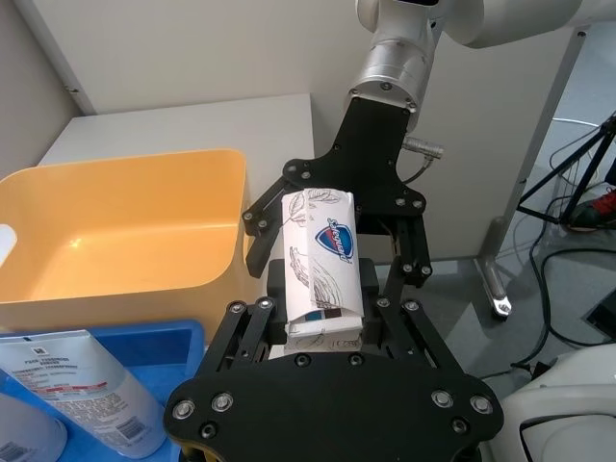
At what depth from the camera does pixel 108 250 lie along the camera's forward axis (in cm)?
48.2

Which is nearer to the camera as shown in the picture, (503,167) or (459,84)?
(459,84)

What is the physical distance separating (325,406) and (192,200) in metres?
0.40

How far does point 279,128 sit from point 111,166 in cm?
33.2

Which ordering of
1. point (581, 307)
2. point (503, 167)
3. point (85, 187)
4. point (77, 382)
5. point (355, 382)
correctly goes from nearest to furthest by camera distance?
point (355, 382)
point (77, 382)
point (85, 187)
point (503, 167)
point (581, 307)

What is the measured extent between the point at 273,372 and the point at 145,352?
29.8 cm

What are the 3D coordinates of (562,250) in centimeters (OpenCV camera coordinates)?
(103.4, 7.7, 151.6)

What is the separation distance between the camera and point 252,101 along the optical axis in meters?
0.76

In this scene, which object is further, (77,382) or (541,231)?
(541,231)

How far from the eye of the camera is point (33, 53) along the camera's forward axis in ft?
2.15

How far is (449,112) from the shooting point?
2.860 feet

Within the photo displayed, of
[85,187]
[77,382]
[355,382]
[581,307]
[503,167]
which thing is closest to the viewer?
[355,382]

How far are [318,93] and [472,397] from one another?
2.395 feet

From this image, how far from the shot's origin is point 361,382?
111 mm

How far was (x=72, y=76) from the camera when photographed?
0.71 metres

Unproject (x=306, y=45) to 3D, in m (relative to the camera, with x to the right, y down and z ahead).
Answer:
(-0.001, -0.339, 0.685)

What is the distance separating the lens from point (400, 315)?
0.485ft

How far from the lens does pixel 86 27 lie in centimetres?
64.4

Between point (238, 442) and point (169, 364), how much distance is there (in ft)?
1.06

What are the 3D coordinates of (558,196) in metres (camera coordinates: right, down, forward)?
(1.132, -0.157, 1.685)

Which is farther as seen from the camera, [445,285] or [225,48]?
[445,285]

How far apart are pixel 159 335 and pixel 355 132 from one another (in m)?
0.25

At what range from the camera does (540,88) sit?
0.84m
